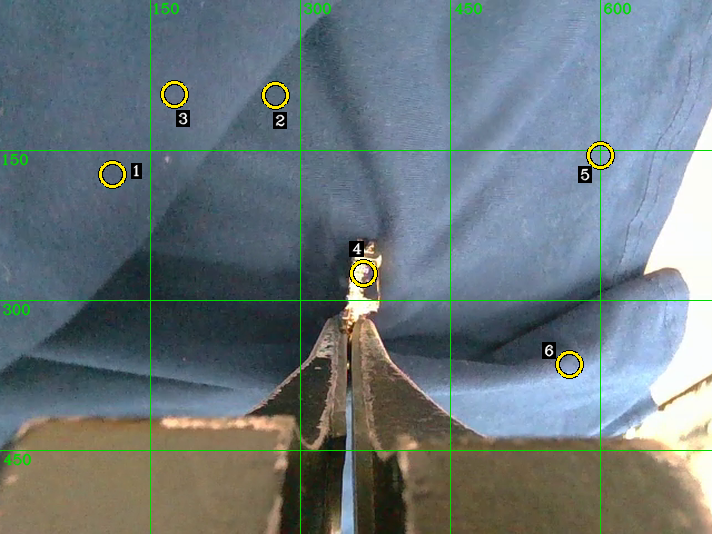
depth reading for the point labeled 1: 0.115 m.
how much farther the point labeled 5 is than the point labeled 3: 0.065 m.
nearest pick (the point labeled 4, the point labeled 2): The point labeled 2.
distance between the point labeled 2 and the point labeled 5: 0.123 m.
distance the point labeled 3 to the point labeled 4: 0.073 m.
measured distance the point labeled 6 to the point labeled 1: 0.192 m.
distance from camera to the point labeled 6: 0.211 m.
